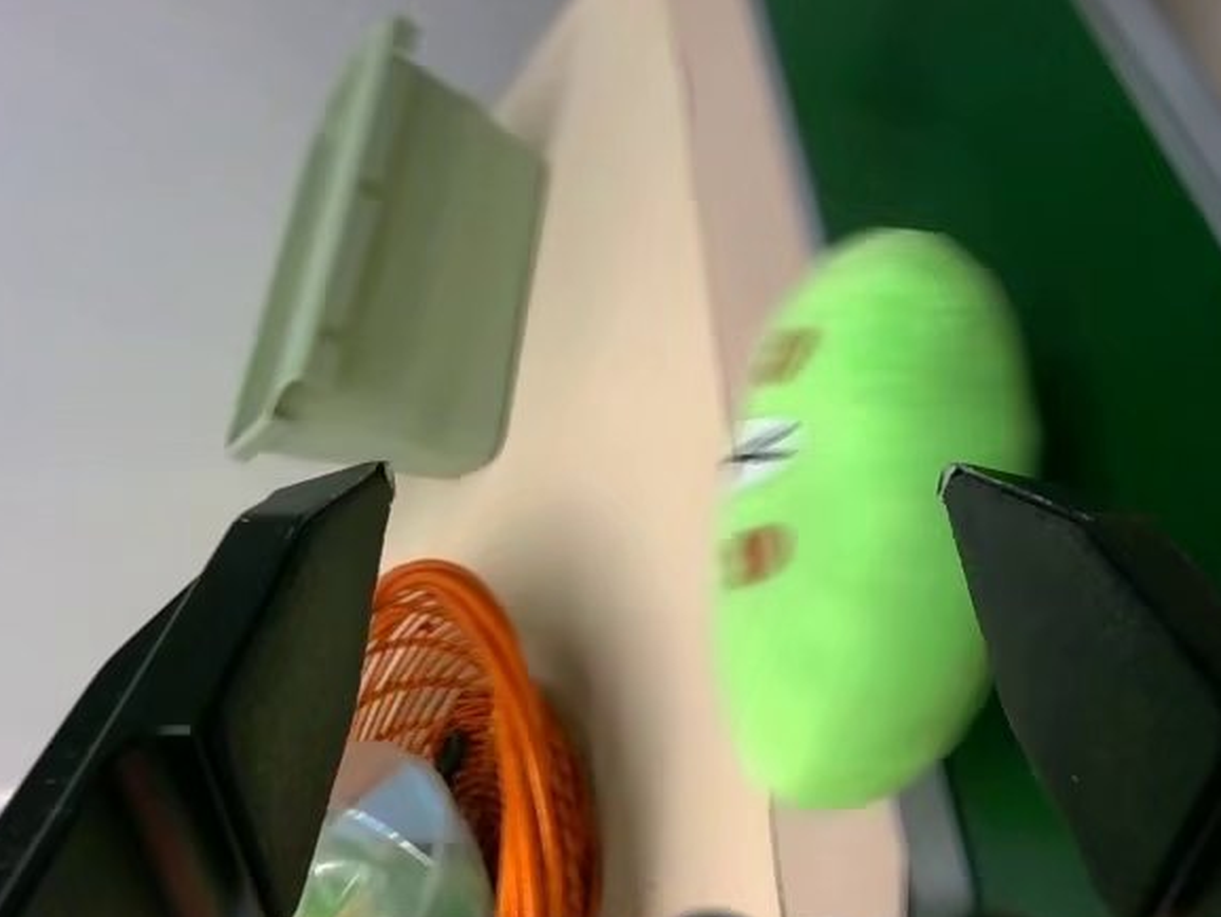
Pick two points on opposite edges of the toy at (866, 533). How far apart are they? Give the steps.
Real size: about 11.8 cm
Endpoints: (806, 808), (932, 232)
Size in the image = sqrt((932 - 806)^2 + (808 - 232)^2) = 590 px
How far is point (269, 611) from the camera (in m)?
0.07
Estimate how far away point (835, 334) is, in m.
0.17
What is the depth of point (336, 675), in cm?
8.3
